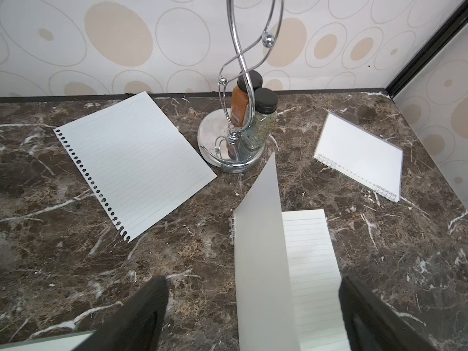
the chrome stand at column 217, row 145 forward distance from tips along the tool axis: 308 mm
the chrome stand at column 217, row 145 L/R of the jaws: left
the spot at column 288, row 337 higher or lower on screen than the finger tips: lower
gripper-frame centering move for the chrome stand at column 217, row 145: left: 69 mm and down: 39 mm
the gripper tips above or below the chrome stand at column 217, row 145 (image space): below
